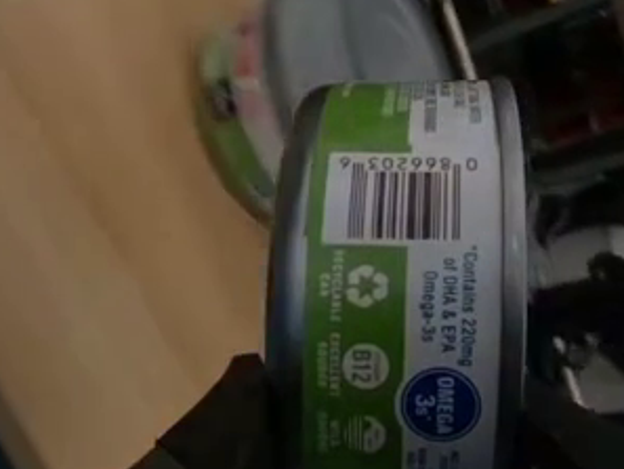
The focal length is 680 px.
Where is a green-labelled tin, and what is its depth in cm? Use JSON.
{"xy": [393, 318], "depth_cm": 8.9}
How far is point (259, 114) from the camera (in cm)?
22.6
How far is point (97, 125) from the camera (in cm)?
20.1
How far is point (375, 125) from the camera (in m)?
0.099
